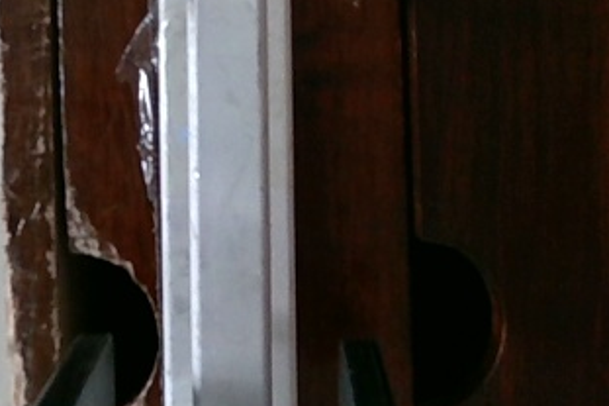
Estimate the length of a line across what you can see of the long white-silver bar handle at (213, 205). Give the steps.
Real size ≈ 3.0 cm
Edges: (162, 206), (293, 204)
Size in the image = sqrt((293 - 162)^2 + (206 - 204)^2) = 131 px
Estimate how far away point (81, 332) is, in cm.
18.2
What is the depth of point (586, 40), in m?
0.19
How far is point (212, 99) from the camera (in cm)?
15.4
